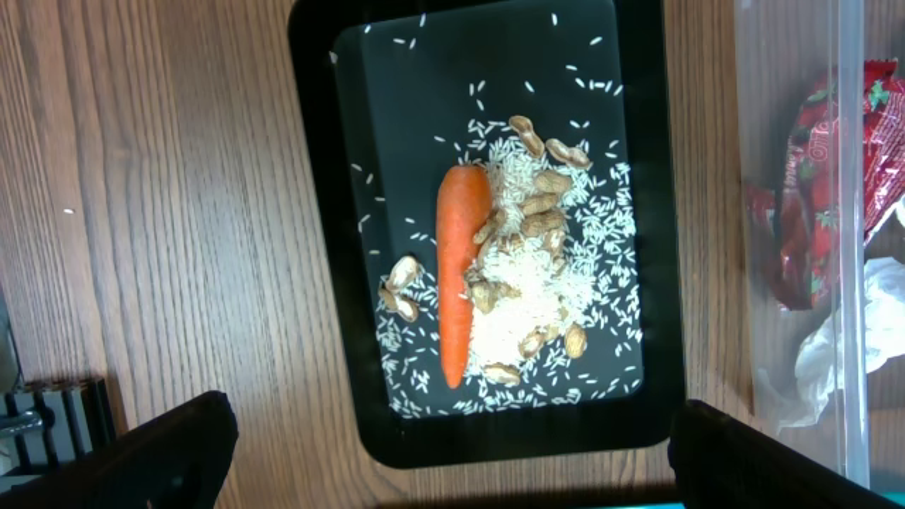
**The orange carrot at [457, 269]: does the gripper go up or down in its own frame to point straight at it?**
Down.

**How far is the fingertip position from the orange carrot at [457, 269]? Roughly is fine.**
Around 170 millimetres.

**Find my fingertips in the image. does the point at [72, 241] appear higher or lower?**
Higher.

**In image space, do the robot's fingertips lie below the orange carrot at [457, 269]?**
Yes.

